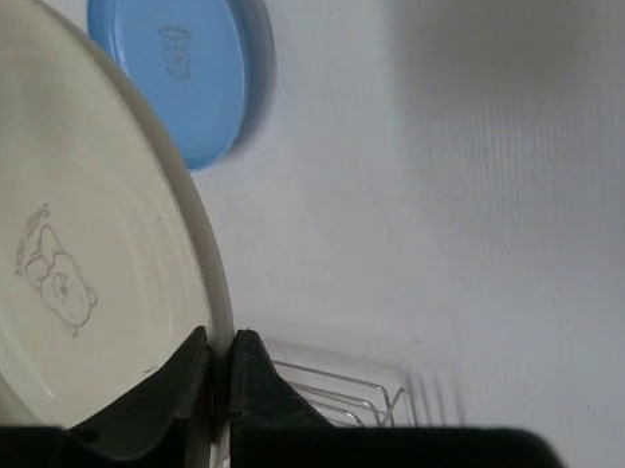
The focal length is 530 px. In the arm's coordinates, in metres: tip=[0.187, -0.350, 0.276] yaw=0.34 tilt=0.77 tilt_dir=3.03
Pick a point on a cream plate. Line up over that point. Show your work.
Cream plate: pixel (42, 225)
Spot straight below the gripper: (523, 130)
Gap right in the image ~ -0.091 m
Gap up in the image ~ 0.008 m (as if seen from straight overhead; perspective puts the point's pixel below the landing spot)
Image right, in the arm's axes = (cos(yaw), sin(yaw)) = (cos(0.34), sin(0.34)) = (0.943, 0.333)
Image up, in the arm's axes = (-sin(yaw), cos(yaw)) = (-0.333, 0.943)
Move = gap right * image right + gap up * image up = -0.091 * (0.943, 0.333) + 0.008 * (-0.333, 0.943) = (-0.088, -0.023) m
New position = tip + move = (0.187, -0.350) + (-0.088, -0.023) = (0.099, -0.373) m
Length of the move = sqrt((-0.088)**2 + (-0.023)**2) = 0.091 m
Already lined up (within 0.02 m)? 0.091 >= 0.02, so no
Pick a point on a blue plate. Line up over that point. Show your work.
Blue plate: pixel (164, 15)
Spot straight below the gripper: (523, 130)
Gap right in the image ~ -0.307 m
Gap up in the image ~ 0.043 m
Image right, in the arm's axes = (cos(yaw), sin(yaw)) = (cos(0.34), sin(0.34)) = (0.943, 0.333)
Image up, in the arm's axes = (-sin(yaw), cos(yaw)) = (-0.333, 0.943)
Move = gap right * image right + gap up * image up = -0.307 * (0.943, 0.333) + 0.043 * (-0.333, 0.943) = (-0.304, -0.062) m
New position = tip + move = (0.187, -0.350) + (-0.304, -0.062) = (-0.117, -0.412) m
Length of the move = sqrt((-0.304)**2 + (-0.062)**2) = 0.310 m
Already lined up (within 0.02 m)? 0.310 >= 0.02, so no
